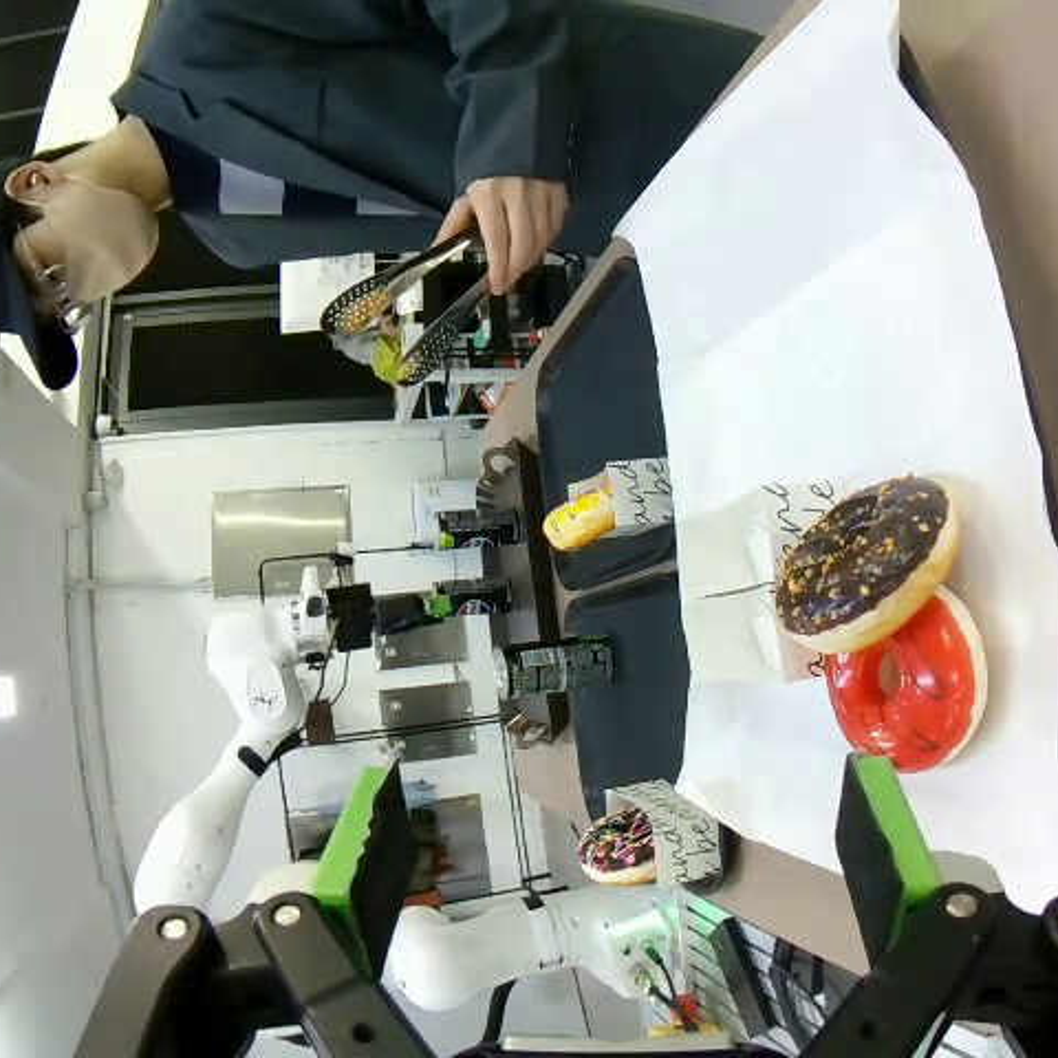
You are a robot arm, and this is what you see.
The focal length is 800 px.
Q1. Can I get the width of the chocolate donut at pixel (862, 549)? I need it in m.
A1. 0.092 metres

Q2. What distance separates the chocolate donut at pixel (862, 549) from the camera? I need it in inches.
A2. 12.6 inches

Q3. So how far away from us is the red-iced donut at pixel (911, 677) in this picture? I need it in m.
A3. 0.326 metres

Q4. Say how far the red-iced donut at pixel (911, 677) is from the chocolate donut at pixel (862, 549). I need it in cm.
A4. 6.1 centimetres

